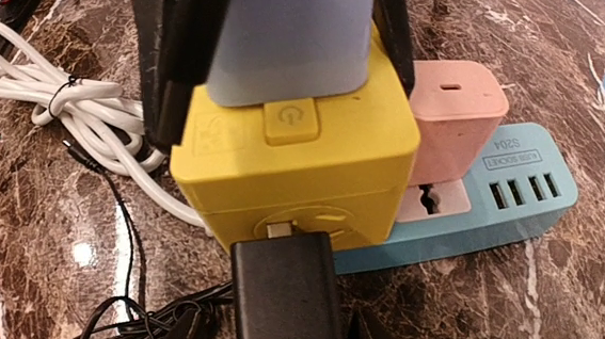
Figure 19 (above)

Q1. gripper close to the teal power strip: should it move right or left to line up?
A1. right

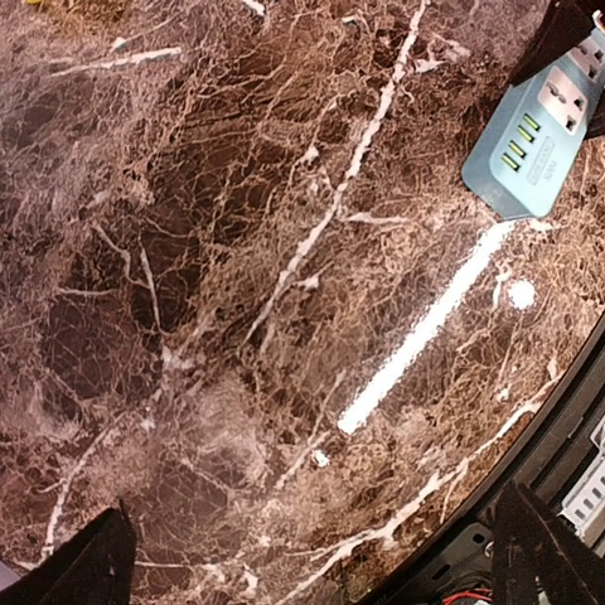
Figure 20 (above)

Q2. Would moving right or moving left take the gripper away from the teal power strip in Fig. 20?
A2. left

